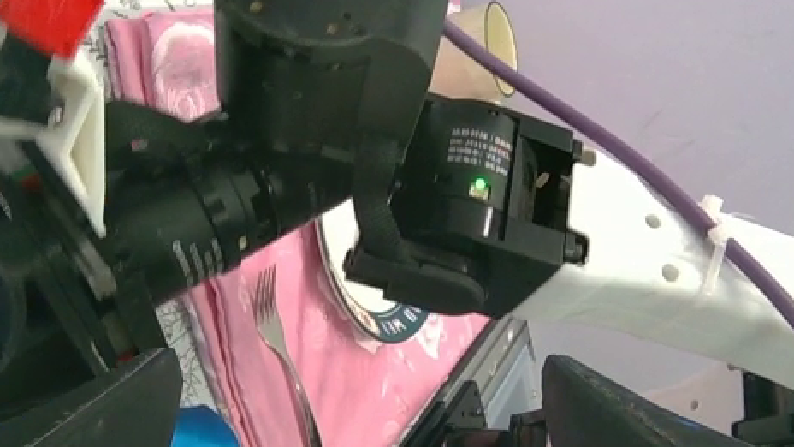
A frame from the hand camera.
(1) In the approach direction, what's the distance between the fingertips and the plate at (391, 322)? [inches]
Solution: Approx. 9.9 inches.
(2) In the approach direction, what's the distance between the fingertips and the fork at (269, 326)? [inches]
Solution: Approx. 7.1 inches.
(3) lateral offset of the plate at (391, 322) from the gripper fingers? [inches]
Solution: Right 0.8 inches.
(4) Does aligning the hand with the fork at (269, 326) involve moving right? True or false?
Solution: False.
